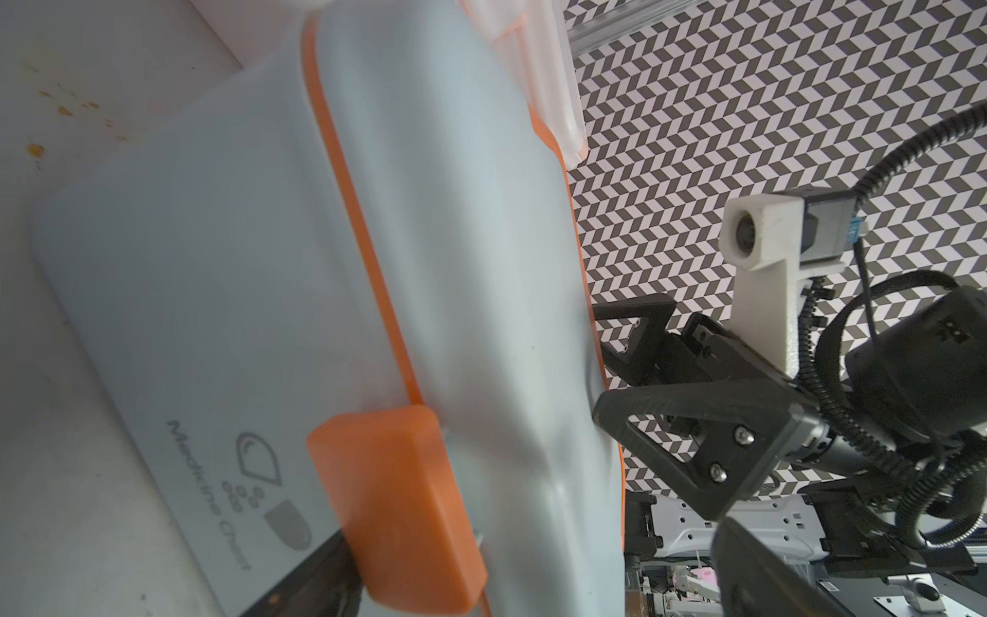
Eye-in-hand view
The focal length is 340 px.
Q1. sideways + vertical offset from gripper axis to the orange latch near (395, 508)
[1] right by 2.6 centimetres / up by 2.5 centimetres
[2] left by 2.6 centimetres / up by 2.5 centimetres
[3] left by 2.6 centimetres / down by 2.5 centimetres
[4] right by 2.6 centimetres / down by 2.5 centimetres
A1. 2

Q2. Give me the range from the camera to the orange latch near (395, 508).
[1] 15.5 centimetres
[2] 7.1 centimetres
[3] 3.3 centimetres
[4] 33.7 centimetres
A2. 2

